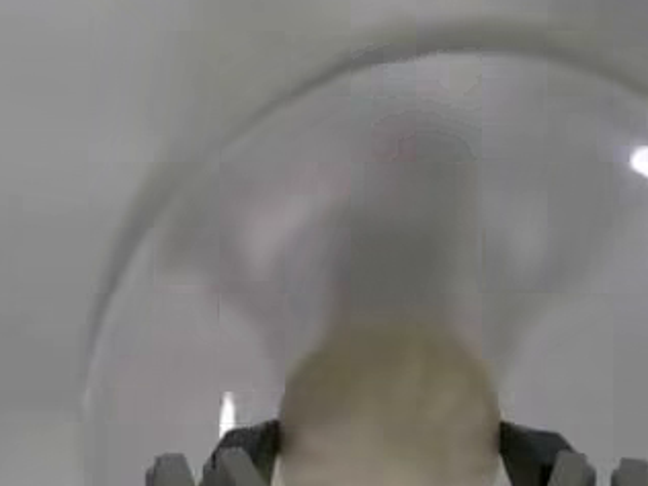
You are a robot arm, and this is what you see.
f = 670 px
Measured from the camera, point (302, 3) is 30.2cm away.
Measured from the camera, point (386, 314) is 29.6cm away.
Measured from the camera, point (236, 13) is 30.0cm away.
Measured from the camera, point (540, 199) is 29.7cm away.
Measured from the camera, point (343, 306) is 29.5cm away.
